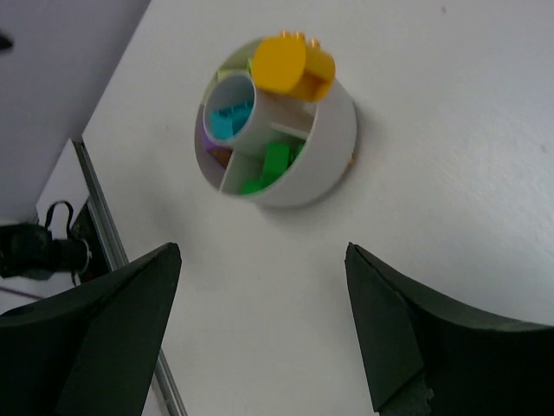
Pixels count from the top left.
The spot at pixel [305, 297] is how far from the camera?
356 millimetres

The spot at pixel [472, 172] is how far from the camera?
274 millimetres

The spot at pixel [419, 150] is how far from the camera?
301 millimetres

The spot at pixel [369, 398] is how far from the camera?
304 millimetres

The spot at pixel [147, 224] is how far from the camera?
549 millimetres

